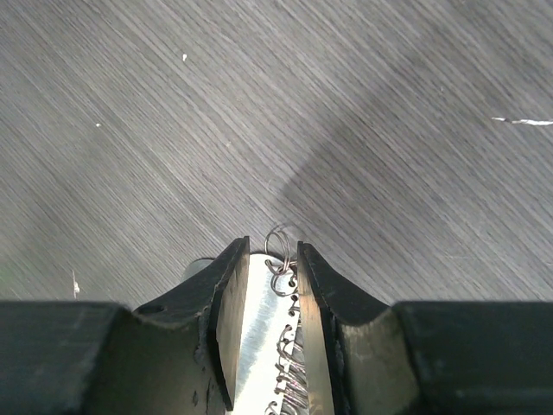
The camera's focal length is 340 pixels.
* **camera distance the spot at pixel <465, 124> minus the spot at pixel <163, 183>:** -58 millimeters.
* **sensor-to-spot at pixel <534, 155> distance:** 136 millimeters.
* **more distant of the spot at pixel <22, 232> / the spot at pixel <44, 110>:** The spot at pixel <22, 232>.
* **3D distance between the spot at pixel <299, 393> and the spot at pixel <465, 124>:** 177 millimeters.
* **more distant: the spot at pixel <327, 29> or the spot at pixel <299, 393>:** The spot at pixel <299, 393>.
